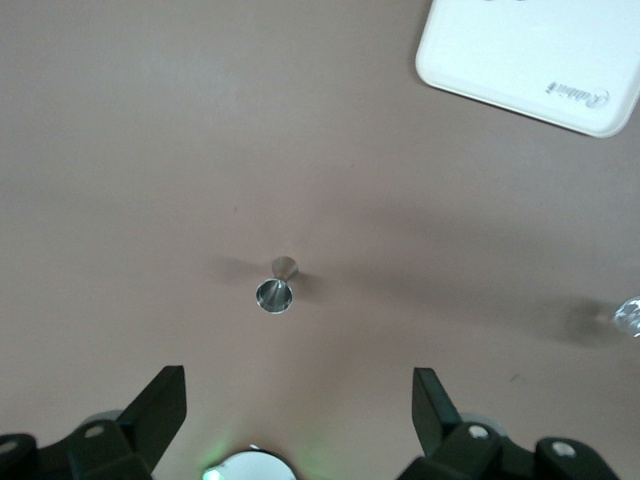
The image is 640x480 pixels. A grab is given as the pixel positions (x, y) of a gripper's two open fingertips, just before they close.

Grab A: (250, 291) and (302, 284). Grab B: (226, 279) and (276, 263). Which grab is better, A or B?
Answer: A

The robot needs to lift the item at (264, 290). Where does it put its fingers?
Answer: [[252, 281], [299, 297]]

